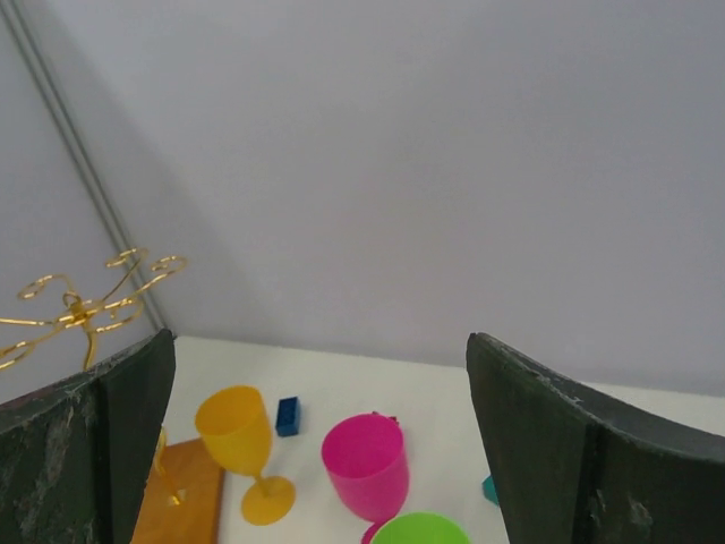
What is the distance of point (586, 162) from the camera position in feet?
1.91

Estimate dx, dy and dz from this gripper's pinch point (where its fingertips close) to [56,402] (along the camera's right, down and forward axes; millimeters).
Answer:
(-42, 2, -63)

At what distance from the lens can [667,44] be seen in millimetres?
498

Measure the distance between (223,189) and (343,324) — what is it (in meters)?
0.32

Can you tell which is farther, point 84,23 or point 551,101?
point 84,23

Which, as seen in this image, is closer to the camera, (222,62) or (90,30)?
(222,62)

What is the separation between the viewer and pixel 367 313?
0.83 m

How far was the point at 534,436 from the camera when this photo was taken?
10.3cm

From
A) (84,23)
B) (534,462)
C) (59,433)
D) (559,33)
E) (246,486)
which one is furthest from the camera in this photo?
(84,23)

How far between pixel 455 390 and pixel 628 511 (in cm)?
69.9

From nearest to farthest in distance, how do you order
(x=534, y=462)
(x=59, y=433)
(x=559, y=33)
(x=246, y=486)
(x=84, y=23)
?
(x=59, y=433)
(x=534, y=462)
(x=559, y=33)
(x=246, y=486)
(x=84, y=23)

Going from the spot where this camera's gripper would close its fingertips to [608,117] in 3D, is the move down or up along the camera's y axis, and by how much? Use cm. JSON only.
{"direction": "up", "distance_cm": 19.0}

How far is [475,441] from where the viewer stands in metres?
0.66

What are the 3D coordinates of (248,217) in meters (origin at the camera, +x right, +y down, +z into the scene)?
(-0.198, -0.095, 0.839)

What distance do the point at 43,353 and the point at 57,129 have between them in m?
0.42

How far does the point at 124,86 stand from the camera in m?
0.81

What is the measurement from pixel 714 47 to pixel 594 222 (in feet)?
0.68

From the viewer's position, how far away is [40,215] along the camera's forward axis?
0.85 m

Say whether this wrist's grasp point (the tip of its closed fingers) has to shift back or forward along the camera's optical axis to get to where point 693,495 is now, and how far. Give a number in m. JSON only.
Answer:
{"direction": "back", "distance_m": 0.088}

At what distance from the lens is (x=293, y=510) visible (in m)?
0.62

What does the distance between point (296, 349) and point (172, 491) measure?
35.2 centimetres

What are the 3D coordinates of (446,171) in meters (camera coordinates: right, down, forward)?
(0.110, -0.132, 0.656)

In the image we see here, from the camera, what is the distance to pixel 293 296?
0.89 m

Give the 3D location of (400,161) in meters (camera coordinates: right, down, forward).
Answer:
(0.051, -0.150, 0.674)

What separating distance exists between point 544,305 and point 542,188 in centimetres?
17.1

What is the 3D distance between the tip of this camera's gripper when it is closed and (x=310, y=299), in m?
0.73

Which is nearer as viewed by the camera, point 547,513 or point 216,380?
point 547,513
